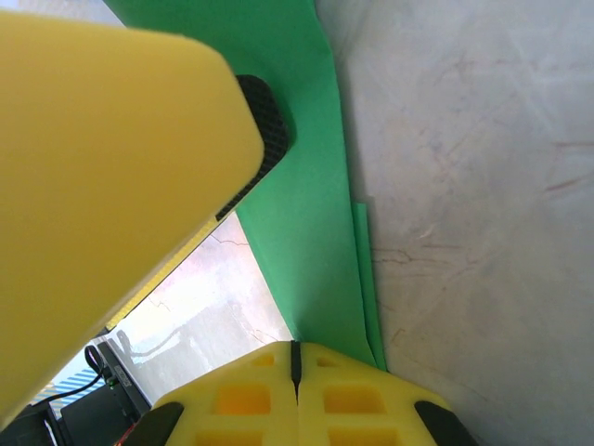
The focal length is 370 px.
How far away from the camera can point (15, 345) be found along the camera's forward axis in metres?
0.027

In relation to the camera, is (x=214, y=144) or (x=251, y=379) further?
(x=251, y=379)

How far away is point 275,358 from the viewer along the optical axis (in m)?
0.080

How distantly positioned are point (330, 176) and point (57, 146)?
0.044 meters

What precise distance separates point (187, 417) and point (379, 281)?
40 mm

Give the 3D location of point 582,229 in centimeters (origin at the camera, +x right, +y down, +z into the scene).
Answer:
(3.3, 0.1, 4.1)

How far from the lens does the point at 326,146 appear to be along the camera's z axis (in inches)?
2.50

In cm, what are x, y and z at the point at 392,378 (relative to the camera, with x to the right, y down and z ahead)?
(1.9, 3.0, 7.0)

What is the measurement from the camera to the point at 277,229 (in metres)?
0.083

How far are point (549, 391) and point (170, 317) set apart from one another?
0.558ft

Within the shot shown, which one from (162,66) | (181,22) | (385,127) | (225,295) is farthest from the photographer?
(225,295)

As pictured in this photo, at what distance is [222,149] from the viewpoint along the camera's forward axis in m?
0.038

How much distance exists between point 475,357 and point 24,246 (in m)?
0.060

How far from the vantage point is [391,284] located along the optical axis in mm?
65

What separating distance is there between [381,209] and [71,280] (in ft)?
0.152

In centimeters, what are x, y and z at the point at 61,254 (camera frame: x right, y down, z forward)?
(-1.8, 0.2, 2.9)

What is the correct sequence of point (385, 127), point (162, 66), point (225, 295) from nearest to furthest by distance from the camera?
point (162, 66)
point (385, 127)
point (225, 295)

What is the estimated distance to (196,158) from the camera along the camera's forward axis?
36 millimetres

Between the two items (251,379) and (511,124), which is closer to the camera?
(511,124)

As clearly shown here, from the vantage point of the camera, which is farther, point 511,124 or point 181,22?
point 181,22

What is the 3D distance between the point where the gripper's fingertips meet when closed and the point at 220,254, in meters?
0.042

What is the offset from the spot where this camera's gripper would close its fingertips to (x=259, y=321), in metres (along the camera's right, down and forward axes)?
(-0.011, -0.006, 0.017)

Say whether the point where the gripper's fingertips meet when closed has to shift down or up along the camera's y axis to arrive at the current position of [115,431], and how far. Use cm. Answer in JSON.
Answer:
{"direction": "down", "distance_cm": 18.1}

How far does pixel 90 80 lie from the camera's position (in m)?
0.031

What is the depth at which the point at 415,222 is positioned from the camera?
5.7cm

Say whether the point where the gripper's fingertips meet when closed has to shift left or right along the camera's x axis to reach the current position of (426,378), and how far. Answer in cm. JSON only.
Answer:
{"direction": "right", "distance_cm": 2.3}

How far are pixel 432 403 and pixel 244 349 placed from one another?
0.078 metres
